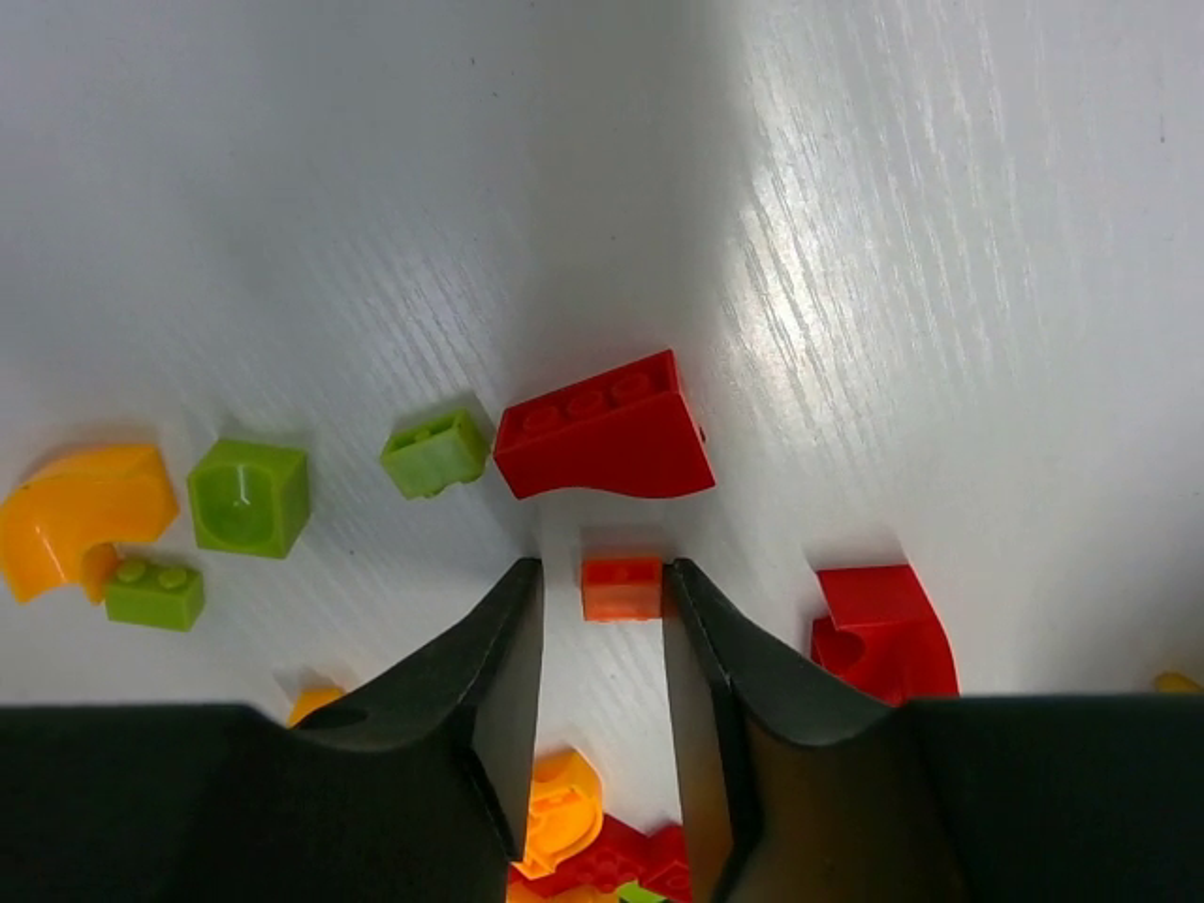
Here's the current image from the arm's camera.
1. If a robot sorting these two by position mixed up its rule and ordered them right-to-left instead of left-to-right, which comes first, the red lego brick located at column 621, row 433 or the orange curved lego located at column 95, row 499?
the red lego brick
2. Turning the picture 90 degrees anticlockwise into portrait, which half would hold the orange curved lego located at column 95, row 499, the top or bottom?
bottom
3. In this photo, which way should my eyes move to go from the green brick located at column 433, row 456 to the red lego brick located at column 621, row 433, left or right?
right
